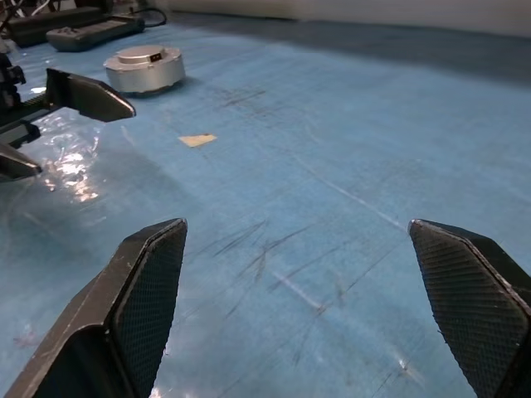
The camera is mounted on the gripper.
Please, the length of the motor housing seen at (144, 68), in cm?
8.8
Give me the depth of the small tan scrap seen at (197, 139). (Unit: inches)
11.0
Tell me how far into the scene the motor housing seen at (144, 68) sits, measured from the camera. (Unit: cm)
35.8
